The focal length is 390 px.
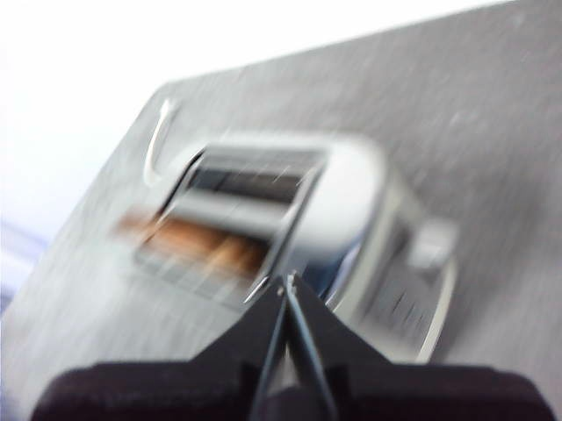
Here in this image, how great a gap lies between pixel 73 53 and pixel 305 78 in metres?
0.74

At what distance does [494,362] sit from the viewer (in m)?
0.32

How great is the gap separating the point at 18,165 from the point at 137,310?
1.00 m

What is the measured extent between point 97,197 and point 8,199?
0.63 meters

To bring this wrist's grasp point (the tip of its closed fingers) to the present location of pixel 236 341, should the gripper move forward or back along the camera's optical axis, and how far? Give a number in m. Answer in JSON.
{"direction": "back", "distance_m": 0.036}

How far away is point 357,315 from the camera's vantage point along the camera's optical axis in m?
0.24

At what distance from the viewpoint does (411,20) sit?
601 mm

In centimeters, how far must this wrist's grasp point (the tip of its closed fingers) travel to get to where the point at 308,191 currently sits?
14.8

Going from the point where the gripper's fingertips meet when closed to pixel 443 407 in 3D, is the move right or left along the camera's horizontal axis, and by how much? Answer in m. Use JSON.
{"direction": "right", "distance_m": 0.020}

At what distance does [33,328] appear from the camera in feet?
2.52

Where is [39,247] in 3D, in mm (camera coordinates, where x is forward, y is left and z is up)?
(1402, 877, -136)

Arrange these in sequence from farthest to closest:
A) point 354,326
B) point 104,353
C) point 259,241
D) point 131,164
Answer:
point 131,164
point 104,353
point 259,241
point 354,326

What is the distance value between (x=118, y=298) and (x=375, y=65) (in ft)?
1.83

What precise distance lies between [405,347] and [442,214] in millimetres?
167

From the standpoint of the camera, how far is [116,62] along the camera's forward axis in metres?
1.05

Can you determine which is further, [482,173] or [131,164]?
[131,164]

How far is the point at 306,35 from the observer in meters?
0.71

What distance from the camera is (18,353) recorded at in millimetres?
754

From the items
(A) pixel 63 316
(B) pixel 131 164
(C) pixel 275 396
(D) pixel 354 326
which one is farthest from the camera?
(B) pixel 131 164

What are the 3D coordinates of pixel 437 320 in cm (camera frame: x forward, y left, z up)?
(32.0, -12.0, -9.0)

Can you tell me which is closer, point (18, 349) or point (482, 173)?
point (482, 173)

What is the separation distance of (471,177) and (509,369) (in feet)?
0.62

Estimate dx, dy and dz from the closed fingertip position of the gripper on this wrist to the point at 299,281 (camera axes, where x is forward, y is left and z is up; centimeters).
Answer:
(0.3, -0.2, 0.6)

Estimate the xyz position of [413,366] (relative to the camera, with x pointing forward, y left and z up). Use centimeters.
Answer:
(5.8, -1.8, -2.3)

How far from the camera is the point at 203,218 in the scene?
31.7 cm

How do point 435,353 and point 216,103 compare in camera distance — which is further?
point 216,103

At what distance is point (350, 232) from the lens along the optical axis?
232 mm
